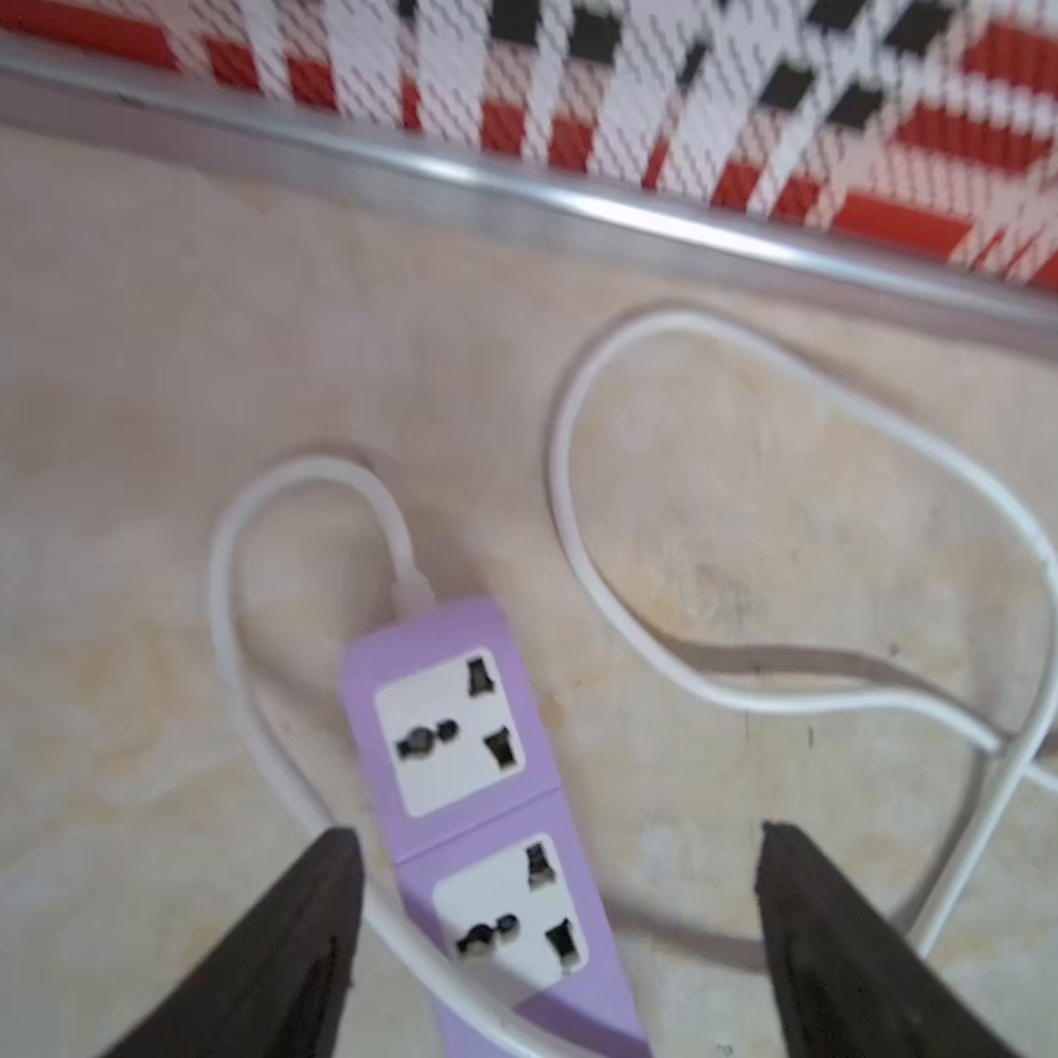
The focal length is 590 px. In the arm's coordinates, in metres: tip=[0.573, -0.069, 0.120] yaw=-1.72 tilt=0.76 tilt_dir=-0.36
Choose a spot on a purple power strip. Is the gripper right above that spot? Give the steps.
Purple power strip: at (515, 817)
Where the gripper would land: (503, 789)
Gap right in the image ~ 0.004 m
Gap up in the image ~ -0.007 m
Image right, in the arm's axes = (cos(yaw), sin(yaw)) = (cos(-1.72), sin(-1.72)) = (-0.149, -0.989)
Image up, in the arm's axes = (-sin(yaw), cos(yaw)) = (0.989, -0.149)
Move = gap right * image right + gap up * image up = 0.004 * (-0.149, -0.989) + (-0.007) * (0.989, -0.149) = (-0.008, -0.003) m
Goal = tip + move = (0.573, -0.069) + (-0.008, -0.003) = (0.565, -0.072) m
Distance to move = sqrt((-0.008)**2 + (-0.003)**2) = 0.009 m
Lined up (within 0.02 m)? 0.009 < 0.02, so yes
